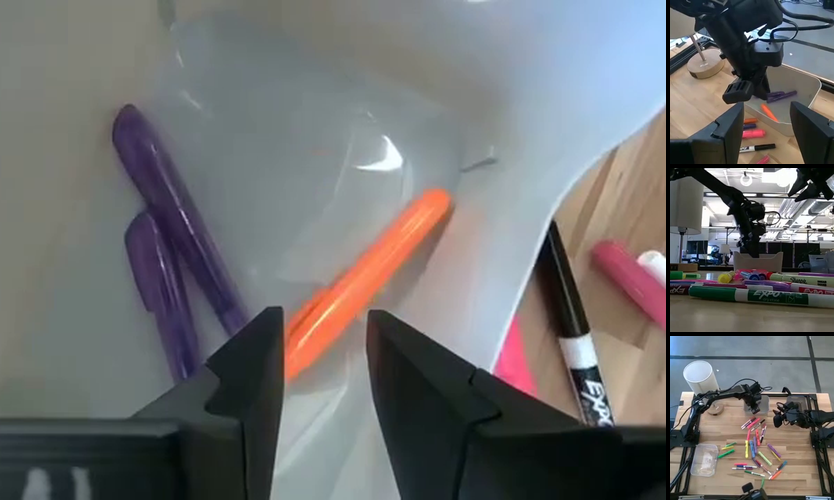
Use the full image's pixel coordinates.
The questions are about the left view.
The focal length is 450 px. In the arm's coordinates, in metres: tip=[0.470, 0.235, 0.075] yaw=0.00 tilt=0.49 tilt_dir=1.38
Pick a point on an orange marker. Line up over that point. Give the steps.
Orange marker: pixel (367, 284)
Where the gripper would land: (311, 328)
Gap right in the picture ≈ 0.020 m
Gap up in the picture ≈ 0.015 m
Picture right, in the arm's axes = (cos(yaw), sin(yaw)) = (cos(0.00), sin(0.00)) = (1.000, 0.000)
Picture up, in the arm's axes = (-sin(yaw), cos(yaw)) = (0.000, 1.000)
Move = gap right × picture right + gap up × picture up = 0.020 × (1.000, 0.000) + 0.015 × (0.000, 1.000) = (0.020, 0.015) m
Goal = tip + move = (0.470, 0.235) + (0.020, 0.015) = (0.490, 0.250) m
Length of the move = √(0.020² + 0.015²) = 0.025 m
Lined up before the move (within 0.02 m)? 0.025 ≥ 0.02, so no
